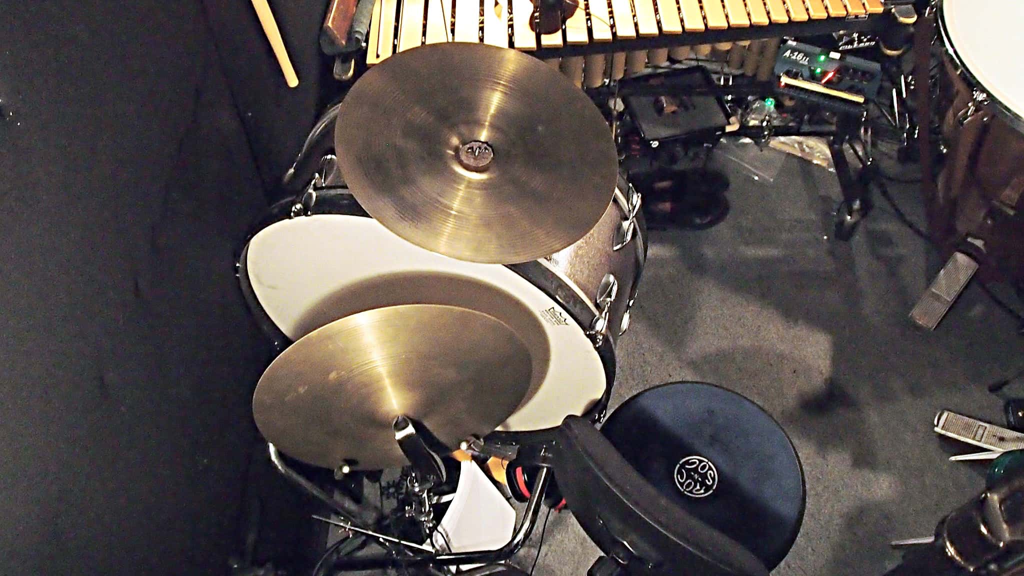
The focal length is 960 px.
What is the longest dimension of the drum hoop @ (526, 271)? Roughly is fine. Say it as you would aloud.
Two feet
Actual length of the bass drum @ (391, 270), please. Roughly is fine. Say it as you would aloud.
Two feet
